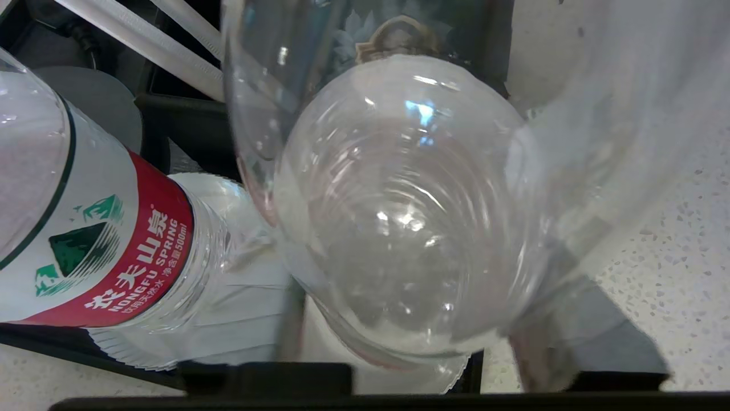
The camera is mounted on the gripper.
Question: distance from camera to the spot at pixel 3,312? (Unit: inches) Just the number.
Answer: 3.8

